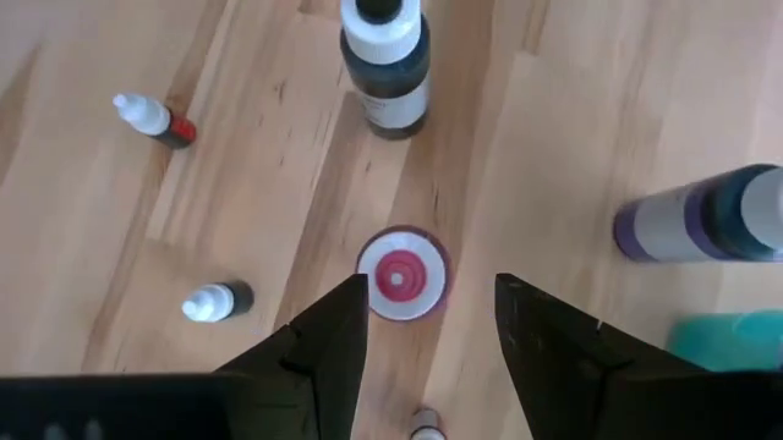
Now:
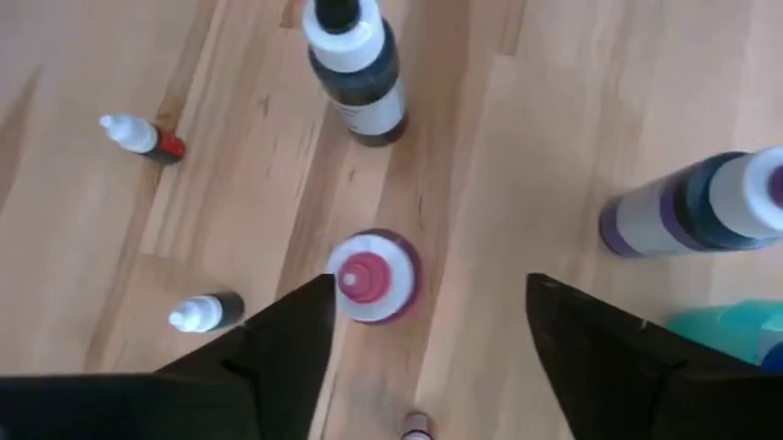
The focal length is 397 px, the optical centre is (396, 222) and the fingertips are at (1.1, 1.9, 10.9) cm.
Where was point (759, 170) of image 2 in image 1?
out of view
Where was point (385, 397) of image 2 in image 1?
[395, 393]
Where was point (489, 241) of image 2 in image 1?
[504, 241]
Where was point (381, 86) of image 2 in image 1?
[412, 80]
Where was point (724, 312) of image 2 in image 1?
[740, 320]
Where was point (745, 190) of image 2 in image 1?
[779, 202]
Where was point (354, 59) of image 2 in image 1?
[390, 51]
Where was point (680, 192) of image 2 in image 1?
[709, 201]
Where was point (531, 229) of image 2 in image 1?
[546, 231]
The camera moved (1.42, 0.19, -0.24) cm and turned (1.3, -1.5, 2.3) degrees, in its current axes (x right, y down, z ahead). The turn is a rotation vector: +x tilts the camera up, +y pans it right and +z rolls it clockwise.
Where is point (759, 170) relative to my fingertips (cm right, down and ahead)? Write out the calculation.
Same point in image 1: out of view, so can't triangulate
Depth by eye ≈ 11.6 cm
Right of the camera = (x - centre x) × depth / focal length = (759 - 396) × 11.6 / 397 = 10.6 cm
Down from the camera = (y - centre y) × depth / focal length = (170 - 222) × 11.6 / 397 = -1.5 cm
From the fingertips = (right, down, depth) - fingertips = (10.6, -1.5, 11.6) - (1.1, 1.9, 10.9) = (9.5, -3.4, 0.7) cm
Between the fingers? no
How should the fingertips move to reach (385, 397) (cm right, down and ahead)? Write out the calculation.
Same point in image 1: (395, 393)
Lens distortion: small
With the camera's turn undone = (395, 393) rotated by (-1.3, 1.5, -2.3) degrees = (413, 404)
Disparity in x = 413 - 385 = 28 px
Pixels from centre = 413 - 396 = 17 px
Depth = (focal length × move right - pixels from centre × move ahead) / disparity = (397 × 1.42 - 17 × (-0.24)) / 28 = (563.74 - (-4.08)) / 28 = 567.82 / 28 = 20.3 cm
Right of the camera ≈ -0.6 cm
Down from the camera ≈ 9.1 cm
From the fingertips = (right, down, depth) - fingertips = (-0.6, 9.1, 20.3) - (1.1, 1.9, 10.9) = (-1.7, 7.2, 9.4) cm
Between the fingers? no
